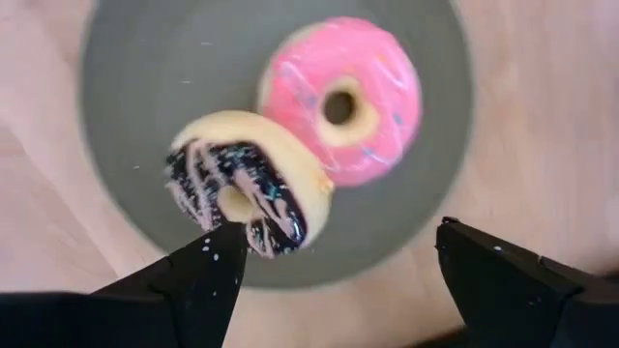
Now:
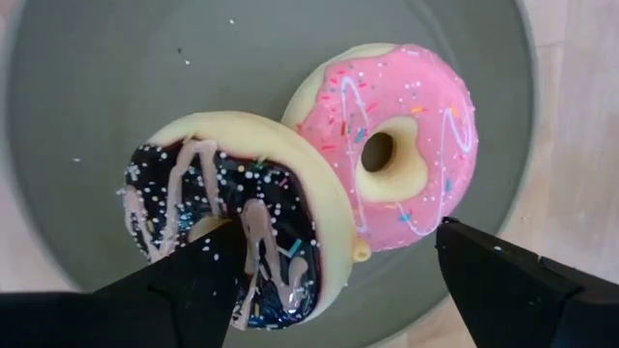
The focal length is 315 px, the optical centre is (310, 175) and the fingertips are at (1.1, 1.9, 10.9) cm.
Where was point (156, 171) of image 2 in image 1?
[181, 165]
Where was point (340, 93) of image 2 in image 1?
[285, 75]
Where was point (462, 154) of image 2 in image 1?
[400, 90]
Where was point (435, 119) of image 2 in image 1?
[368, 70]
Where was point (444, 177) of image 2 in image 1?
[391, 113]
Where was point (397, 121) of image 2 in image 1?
[339, 81]
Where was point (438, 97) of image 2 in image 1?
[364, 52]
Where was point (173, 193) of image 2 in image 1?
[194, 177]
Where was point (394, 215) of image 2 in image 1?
[358, 152]
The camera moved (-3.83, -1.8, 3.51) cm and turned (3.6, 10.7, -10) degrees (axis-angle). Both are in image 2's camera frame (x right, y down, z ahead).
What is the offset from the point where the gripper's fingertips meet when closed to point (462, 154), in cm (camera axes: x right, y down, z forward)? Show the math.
In image 1: (400, 90)
Lens distortion: small
Without the rotation = (400, 90) rotated by (-3.6, -10.7, 10) degrees = (349, 125)
Disparity in x = 349 - 462 = -113 px
Pixels from centre = 349 - 310 = 39 px
Depth = (focal length * move right - pixels from centre * move ahead) / disparity = (315 * (-3.83) - 39 * 3.51) / (-113) = (-1206.45 - 136.89) / (-113) = -1343.34 / (-113) = 11.9 cm
Right of the camera = (x - centre x) * depth / focal length = (462 - 310) * 11.9 / 315 = 5.7 cm
Down from the camera = (y - centre y) * depth / focal length = (154 - 175) * 11.9 / 315 = -0.8 cm
Offset = (right, down, depth) - fingertips = (5.7, -0.8, 11.9) - (1.1, 1.9, 10.9) = (4.6, -2.7, 1.0) cm
If I closed now, would that point be between the fingertips? no
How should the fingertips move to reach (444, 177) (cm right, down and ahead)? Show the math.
In image 1: (391, 113)
Lens distortion: small
Without the rotation = (391, 113) rotated by (-3.6, -10.7, 10) degrees = (338, 144)
Disparity in x = 338 - 444 = -106 px
Pixels from centre = 338 - 310 = 28 px
Depth = (focal length * move right - pixels from centre * move ahead) / disparity = (315 * (-3.83) - 28 * 3.51) / (-106) = (-1206.45 - 98.28) / (-106) = -1304.73 / (-106) = 12.3 cm
Right of the camera = (x - centre x) * depth / focal length = (444 - 310) * 12.3 / 315 = 5.2 cm
Down from the camera = (y - centre y) * depth / focal length = (177 - 175) * 12.3 / 315 = 0.1 cm
Offset = (right, down, depth) - fingertips = (5.2, 0.1, 12.3) - (1.1, 1.9, 10.9) = (4.1, -1.8, 1.4) cm
If I closed now, would that point be between the fingertips? no
